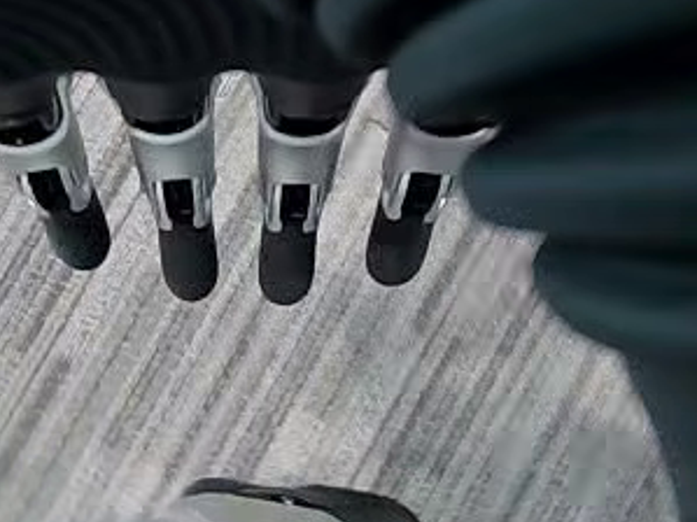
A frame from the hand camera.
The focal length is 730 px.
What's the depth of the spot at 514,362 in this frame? The spot at 514,362 sits about 55.9 centimetres away.
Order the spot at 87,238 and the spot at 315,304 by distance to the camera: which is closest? The spot at 87,238 sits closer.
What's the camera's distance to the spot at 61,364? About 50.3 centimetres from the camera.
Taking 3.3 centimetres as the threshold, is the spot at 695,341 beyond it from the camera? Yes.
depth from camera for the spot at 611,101 Looks like 7.0 centimetres.
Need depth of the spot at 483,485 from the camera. That's 53.4 centimetres.
